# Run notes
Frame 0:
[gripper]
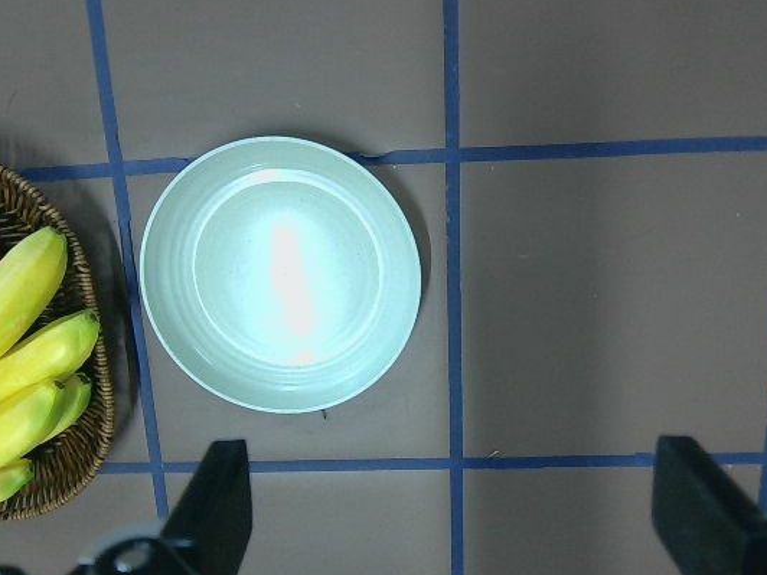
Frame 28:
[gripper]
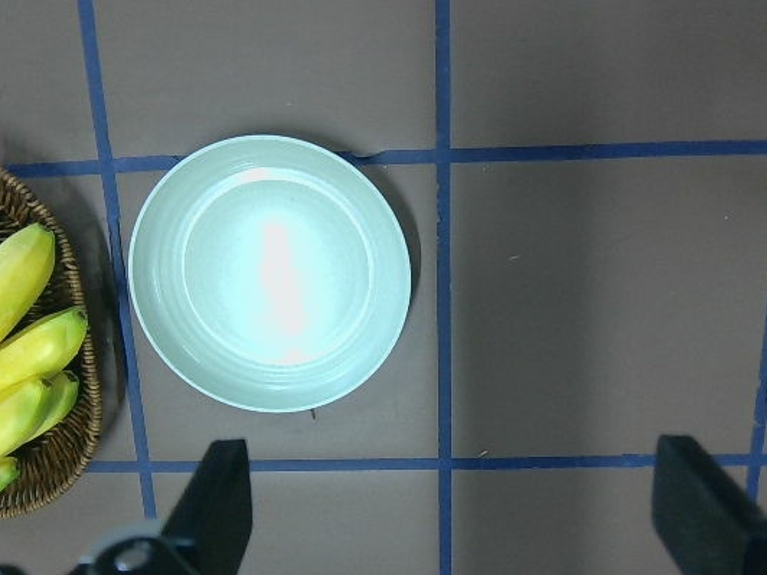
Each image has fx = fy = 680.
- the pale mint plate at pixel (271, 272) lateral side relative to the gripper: left
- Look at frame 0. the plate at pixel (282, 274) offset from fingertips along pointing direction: 32.6 cm
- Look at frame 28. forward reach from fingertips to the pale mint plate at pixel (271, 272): 32.5 cm
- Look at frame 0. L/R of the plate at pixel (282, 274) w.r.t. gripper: left
